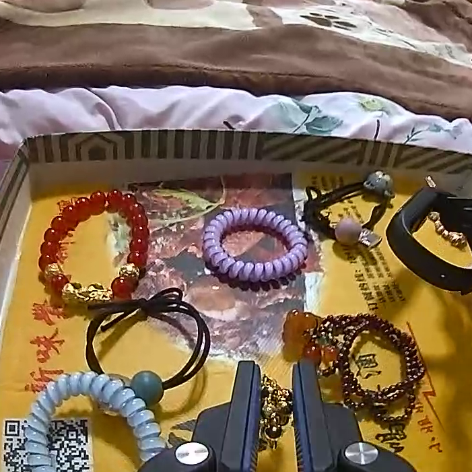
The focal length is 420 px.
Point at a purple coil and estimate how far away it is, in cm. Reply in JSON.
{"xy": [225, 265], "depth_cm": 19.7}
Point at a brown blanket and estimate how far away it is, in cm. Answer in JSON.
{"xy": [83, 16], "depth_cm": 56.6}
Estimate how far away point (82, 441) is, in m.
0.134
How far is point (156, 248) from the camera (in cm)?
20.6
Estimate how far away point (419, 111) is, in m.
0.576
